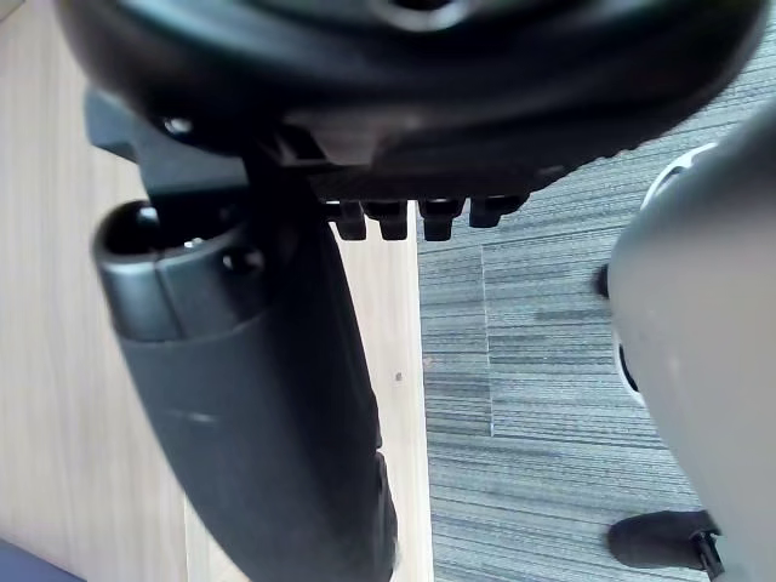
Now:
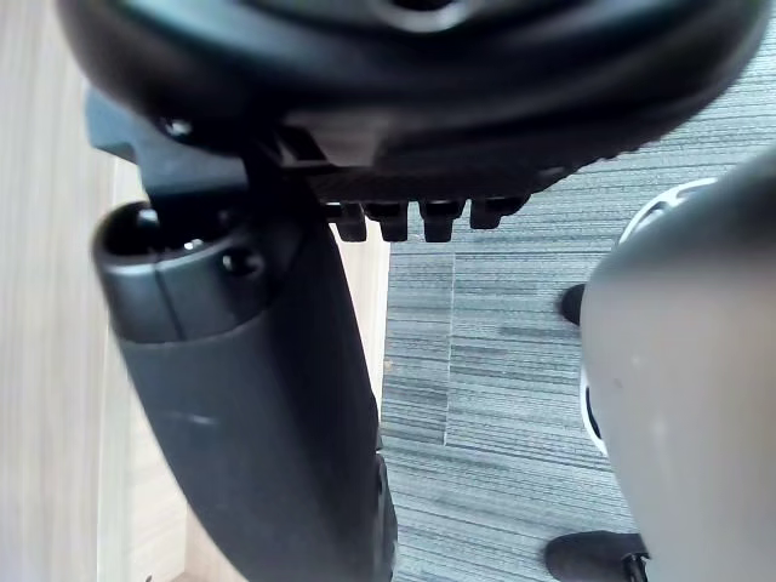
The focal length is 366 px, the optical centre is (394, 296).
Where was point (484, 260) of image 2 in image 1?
[512, 248]
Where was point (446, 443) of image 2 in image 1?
[494, 434]
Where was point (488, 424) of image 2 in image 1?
[534, 412]
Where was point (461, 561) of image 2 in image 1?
[521, 552]
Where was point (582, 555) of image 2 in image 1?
[647, 538]
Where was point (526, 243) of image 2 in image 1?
[554, 225]
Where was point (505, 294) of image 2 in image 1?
[537, 279]
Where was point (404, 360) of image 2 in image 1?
[442, 356]
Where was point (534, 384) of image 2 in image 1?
[577, 367]
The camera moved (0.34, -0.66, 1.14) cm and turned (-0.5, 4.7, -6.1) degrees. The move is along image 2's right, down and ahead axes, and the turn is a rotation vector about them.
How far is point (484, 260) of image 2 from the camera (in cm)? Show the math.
Match in image 1: (512, 248)
Lens distortion: small
Corrected for the turn = (512, 248) rotated by (0.5, -4.7, 6.1) degrees = (484, 257)
Parallax in y = 257 − 260 = -3 px, too small to triangulate
Depth ≈ 59.9 cm
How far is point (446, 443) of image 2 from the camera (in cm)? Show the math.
Match in image 1: (494, 434)
Lens distortion: small
Corrected for the turn = (494, 434) rotated by (0.5, -4.7, 6.1) degrees = (448, 436)
Parallax in y = 436 − 443 = -7 px, too small to triangulate
Depth ≈ 60.5 cm
